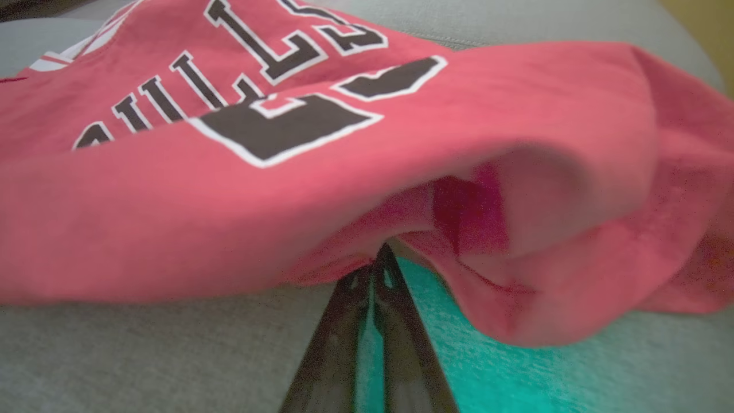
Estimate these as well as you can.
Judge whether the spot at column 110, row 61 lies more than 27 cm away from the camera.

Nope

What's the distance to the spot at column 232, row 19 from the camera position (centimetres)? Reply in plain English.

The estimated depth of the spot at column 232, row 19 from the camera is 13.0 cm.

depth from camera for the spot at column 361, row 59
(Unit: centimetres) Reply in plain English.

The depth of the spot at column 361, row 59 is 11.8 cm.

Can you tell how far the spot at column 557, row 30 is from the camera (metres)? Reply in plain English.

The estimated depth of the spot at column 557, row 30 from the camera is 0.335 m.

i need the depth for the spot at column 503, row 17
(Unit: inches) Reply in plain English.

The distance between the lens and the spot at column 503, row 17 is 13.7 in.

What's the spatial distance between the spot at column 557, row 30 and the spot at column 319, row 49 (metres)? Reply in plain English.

The spot at column 319, row 49 lies at a distance from the spot at column 557, row 30 of about 0.371 m.

